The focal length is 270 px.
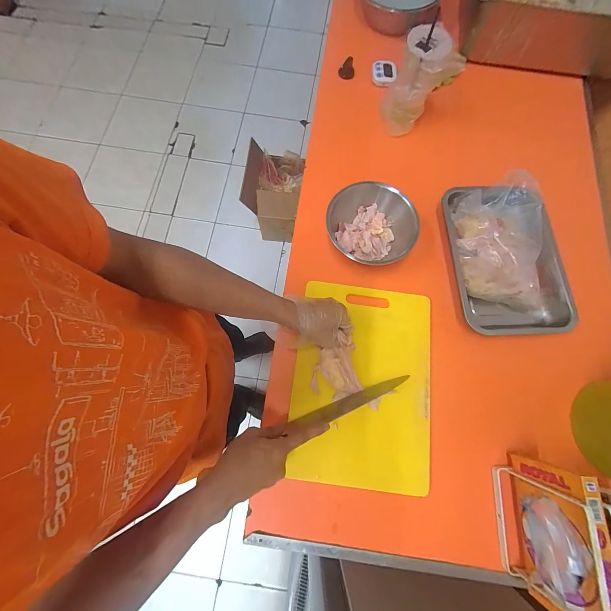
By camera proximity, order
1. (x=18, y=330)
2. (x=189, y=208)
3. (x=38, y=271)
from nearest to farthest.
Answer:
(x=18, y=330)
(x=38, y=271)
(x=189, y=208)

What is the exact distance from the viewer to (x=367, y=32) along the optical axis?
2.562ft

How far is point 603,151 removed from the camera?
859 mm

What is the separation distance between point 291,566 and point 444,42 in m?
1.732

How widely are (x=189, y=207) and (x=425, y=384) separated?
1.538m

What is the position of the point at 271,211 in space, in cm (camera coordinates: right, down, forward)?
(-16.0, -44.2, 127.2)

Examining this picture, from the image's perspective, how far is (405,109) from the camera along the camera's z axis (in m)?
0.616

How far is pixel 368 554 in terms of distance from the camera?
0.429 metres

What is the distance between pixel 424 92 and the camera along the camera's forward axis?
0.575 m

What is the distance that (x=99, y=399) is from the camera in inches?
9.27

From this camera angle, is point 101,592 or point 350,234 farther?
point 350,234

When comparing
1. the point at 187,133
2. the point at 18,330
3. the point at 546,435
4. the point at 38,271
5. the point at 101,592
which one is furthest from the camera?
the point at 187,133

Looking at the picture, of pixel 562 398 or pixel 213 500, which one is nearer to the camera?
pixel 213 500

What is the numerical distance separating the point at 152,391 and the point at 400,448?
0.389m

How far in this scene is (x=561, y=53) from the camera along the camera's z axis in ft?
2.279

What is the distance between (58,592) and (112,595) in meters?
0.049

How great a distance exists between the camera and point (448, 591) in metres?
0.682

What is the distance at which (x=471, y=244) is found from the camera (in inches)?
22.22

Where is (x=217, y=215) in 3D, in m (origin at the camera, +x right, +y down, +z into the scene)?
(-0.504, -0.518, 1.560)

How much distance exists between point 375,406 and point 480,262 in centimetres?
35.6

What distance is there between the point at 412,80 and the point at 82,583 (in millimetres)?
948

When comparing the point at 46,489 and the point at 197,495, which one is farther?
the point at 197,495

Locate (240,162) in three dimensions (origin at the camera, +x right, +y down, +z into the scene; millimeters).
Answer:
(-392, -869, 1642)
